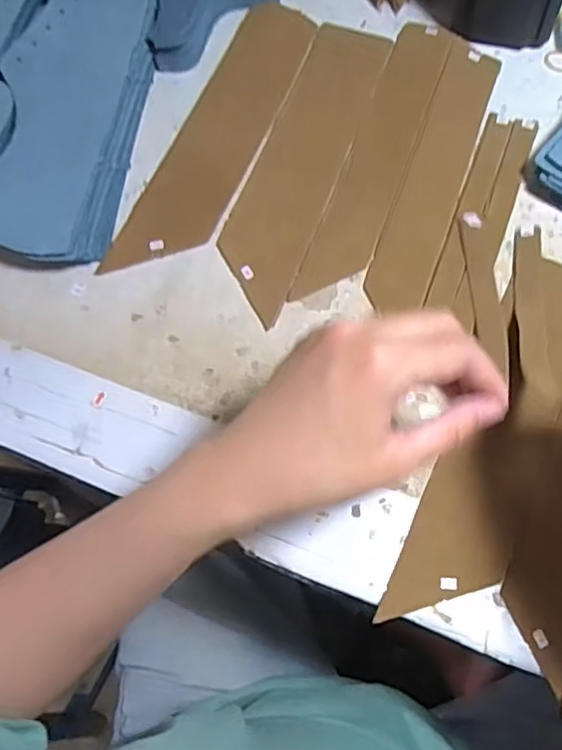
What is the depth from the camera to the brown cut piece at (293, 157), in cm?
42.5
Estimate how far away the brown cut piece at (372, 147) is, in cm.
42.6
